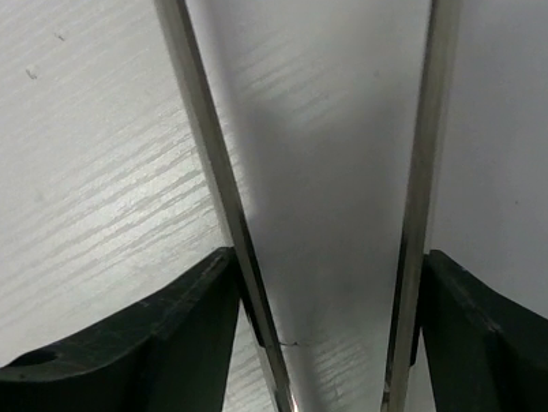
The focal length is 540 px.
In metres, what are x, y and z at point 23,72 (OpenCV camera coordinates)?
(-0.068, -0.036, 0.151)

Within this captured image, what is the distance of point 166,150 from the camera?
0.494 feet

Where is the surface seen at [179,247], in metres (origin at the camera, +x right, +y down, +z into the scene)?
(-0.027, 0.012, 0.156)

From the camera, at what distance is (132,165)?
153mm

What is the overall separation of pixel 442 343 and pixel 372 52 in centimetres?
7.4

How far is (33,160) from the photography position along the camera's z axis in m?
0.156

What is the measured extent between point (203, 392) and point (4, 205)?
0.087 m

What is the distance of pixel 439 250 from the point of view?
13.7 cm

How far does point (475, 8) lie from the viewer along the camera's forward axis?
0.132m

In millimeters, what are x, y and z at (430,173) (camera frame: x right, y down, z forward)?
(42, -9, 142)

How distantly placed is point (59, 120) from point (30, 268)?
0.044 metres

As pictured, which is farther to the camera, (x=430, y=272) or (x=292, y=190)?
(x=292, y=190)

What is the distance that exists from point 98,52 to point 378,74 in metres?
0.075

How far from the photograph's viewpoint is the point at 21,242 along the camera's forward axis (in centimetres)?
16.2

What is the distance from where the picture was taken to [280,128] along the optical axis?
0.145 metres

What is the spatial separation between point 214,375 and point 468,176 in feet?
0.269

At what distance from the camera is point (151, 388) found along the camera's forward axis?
0.083m

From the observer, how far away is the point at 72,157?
0.507 feet

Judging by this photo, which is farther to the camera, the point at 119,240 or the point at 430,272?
the point at 119,240

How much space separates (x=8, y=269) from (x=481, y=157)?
0.456 ft

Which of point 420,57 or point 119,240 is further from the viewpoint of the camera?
point 119,240
